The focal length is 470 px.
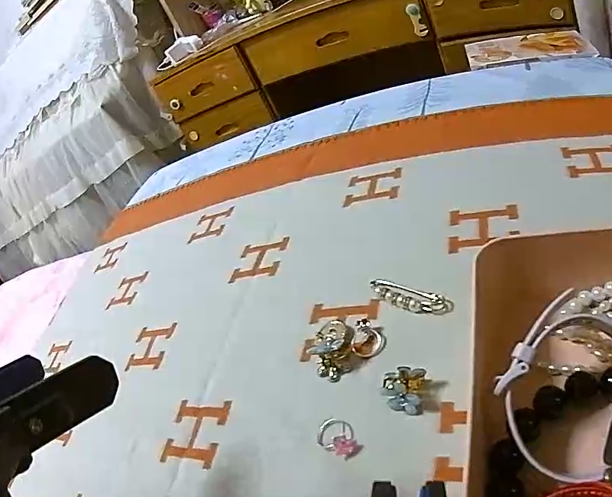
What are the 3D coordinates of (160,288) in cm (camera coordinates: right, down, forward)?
(-13.6, 3.1, 42.0)

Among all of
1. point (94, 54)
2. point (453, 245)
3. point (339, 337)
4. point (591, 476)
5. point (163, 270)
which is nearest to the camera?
point (591, 476)

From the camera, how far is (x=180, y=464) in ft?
0.826

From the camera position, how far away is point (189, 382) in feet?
0.988

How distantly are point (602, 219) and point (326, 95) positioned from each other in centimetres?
117.8

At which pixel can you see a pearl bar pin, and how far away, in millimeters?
[412, 299], 259 millimeters

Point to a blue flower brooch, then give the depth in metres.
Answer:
(409, 387), 0.209 metres

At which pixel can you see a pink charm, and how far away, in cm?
(341, 441), 21.3 cm

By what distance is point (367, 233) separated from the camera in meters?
0.332

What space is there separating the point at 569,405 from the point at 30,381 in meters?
0.258

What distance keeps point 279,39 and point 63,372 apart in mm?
1198

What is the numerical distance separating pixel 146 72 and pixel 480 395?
1.588m

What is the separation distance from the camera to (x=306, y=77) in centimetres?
129.6

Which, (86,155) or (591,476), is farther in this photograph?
(86,155)

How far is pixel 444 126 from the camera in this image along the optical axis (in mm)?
412

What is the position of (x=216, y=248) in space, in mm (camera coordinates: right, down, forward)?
(-81, -2, 420)

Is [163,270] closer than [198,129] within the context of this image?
Yes

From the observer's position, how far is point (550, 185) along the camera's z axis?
289 millimetres

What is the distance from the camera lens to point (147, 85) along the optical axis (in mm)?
1469

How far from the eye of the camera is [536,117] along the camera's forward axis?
365 millimetres
